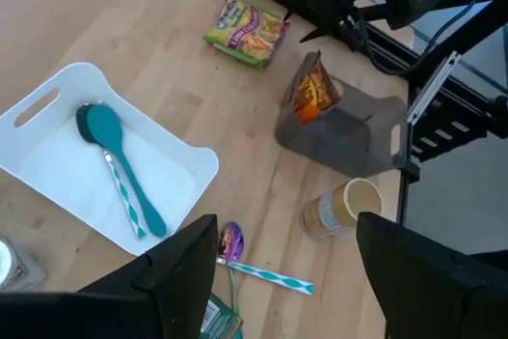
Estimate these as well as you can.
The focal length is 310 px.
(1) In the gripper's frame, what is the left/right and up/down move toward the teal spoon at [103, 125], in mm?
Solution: 199 mm to the left, 25 mm down.
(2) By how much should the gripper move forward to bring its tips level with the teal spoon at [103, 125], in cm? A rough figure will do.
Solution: About 28 cm.
